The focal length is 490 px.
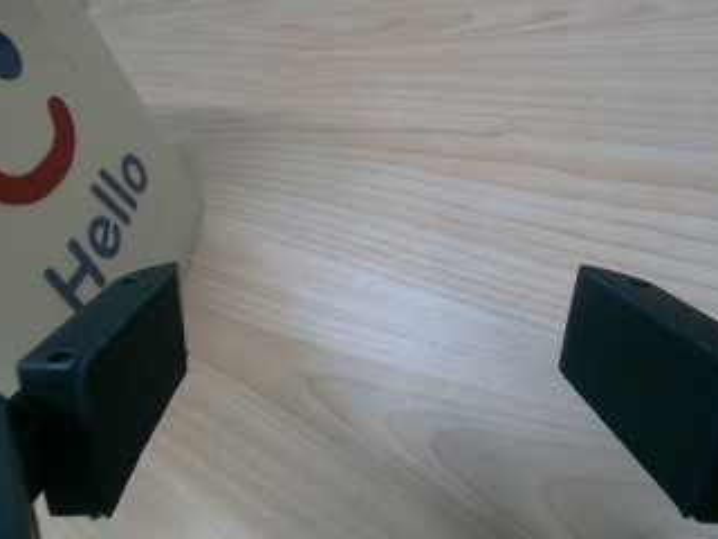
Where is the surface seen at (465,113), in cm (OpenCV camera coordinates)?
(4.8, -7.2, 22.7)

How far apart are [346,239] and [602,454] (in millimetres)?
115

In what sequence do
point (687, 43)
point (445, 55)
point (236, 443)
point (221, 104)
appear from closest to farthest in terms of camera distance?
point (236, 443), point (687, 43), point (445, 55), point (221, 104)

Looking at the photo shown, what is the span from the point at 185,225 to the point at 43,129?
0.257 ft

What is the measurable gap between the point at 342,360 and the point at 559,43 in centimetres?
18.6

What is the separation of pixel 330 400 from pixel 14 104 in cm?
13.2

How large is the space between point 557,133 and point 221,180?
0.160m

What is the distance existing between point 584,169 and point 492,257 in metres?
0.051

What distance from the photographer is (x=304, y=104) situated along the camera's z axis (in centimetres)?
27.3

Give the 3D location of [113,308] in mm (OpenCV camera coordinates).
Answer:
(-39, 6, 74)

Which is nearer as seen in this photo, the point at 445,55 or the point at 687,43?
the point at 687,43

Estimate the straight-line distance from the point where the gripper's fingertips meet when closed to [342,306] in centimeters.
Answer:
6.9

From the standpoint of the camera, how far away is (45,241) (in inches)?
5.58

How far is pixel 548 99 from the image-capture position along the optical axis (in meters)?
0.217

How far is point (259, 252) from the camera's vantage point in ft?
0.689

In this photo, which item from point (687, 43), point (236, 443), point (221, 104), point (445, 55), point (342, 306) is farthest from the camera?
point (221, 104)

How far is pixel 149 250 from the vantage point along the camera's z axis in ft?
0.617

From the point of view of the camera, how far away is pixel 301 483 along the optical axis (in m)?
0.145

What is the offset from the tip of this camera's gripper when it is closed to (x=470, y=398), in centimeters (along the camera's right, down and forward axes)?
(3.2, 3.0, 3.5)

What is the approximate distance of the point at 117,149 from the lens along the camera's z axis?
0.580ft

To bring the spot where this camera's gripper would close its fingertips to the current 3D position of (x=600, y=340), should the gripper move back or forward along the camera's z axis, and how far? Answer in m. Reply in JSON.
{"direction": "back", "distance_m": 0.022}

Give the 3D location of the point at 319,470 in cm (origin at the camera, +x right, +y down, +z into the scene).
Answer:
(-1.2, 6.1, 14.6)

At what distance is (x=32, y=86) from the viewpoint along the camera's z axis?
5.57 inches

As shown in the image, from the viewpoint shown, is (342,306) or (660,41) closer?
(342,306)

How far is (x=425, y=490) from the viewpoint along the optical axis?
0.135 metres

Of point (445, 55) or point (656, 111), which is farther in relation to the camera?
point (445, 55)

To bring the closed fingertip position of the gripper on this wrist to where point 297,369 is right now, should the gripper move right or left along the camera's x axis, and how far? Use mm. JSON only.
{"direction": "left", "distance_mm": 22}
